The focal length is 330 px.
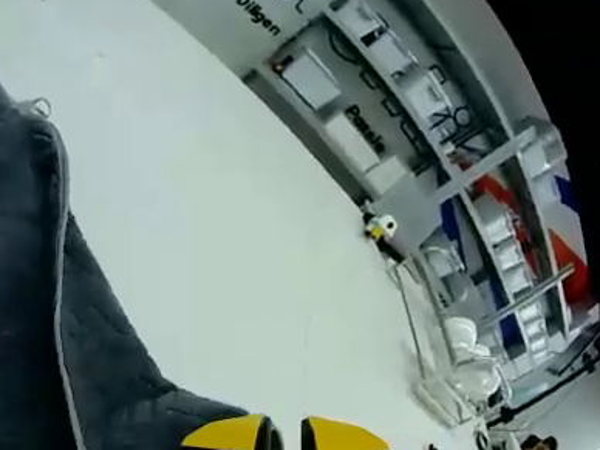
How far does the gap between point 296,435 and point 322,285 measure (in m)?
0.267

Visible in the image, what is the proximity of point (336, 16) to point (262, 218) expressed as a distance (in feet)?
6.089

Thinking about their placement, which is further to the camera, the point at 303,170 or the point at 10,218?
the point at 303,170

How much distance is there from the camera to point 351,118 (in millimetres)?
2600

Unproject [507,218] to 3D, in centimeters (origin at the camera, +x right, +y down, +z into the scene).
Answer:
(170.9, -10.5, 231.4)

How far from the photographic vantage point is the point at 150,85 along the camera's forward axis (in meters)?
0.449

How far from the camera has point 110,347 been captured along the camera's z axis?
16.4 centimetres

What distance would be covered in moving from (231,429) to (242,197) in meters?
0.397

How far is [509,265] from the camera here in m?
2.501

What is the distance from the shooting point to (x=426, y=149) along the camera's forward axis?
2674 millimetres

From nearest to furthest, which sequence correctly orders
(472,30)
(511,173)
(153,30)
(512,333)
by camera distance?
(153,30) < (472,30) < (511,173) < (512,333)

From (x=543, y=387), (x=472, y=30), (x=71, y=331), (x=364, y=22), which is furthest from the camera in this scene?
(x=472, y=30)

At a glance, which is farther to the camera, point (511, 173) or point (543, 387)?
point (511, 173)

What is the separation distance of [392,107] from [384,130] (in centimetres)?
21.4

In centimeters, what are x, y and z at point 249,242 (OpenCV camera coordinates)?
(-6.2, 2.1, 40.7)

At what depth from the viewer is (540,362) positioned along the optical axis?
10.498ft

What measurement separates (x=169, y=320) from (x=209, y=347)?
0.138 ft

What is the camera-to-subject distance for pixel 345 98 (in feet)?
8.294

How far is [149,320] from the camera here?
0.720 feet

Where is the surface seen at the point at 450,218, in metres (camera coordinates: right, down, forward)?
(1.476, -0.094, 2.987)

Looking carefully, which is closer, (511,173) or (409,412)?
(409,412)

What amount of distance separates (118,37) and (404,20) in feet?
7.952

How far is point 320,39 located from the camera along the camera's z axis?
7.554 feet
